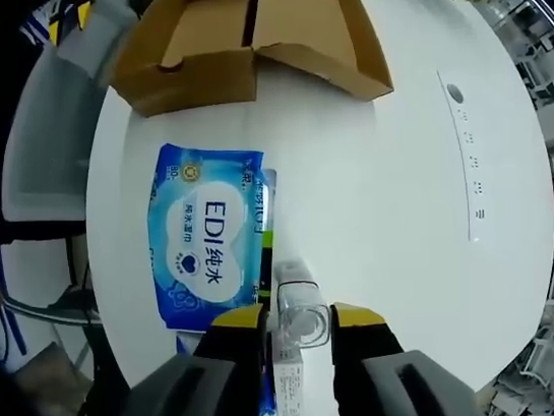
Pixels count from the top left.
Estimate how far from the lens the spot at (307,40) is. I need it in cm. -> Close to 18.2 cm.
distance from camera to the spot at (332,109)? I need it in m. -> About 0.229 m.
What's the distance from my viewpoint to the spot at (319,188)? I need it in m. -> 0.223 m or so.
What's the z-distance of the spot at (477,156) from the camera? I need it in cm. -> Depth: 22.6 cm.
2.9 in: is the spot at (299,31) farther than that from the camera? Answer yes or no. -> yes
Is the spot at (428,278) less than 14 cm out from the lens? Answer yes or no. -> no
